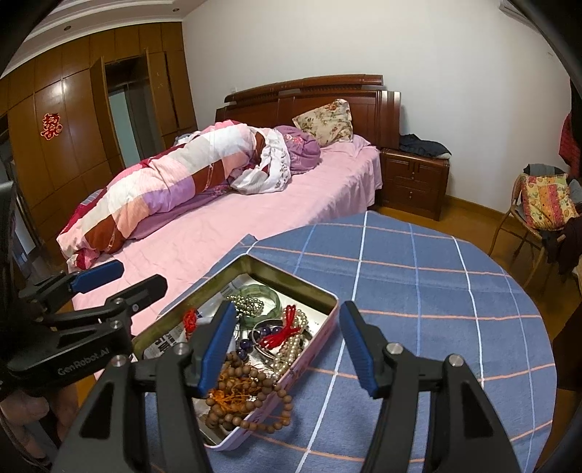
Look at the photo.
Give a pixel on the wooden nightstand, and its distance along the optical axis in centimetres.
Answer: (415, 182), 138.9 cm
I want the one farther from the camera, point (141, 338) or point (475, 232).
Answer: point (475, 232)
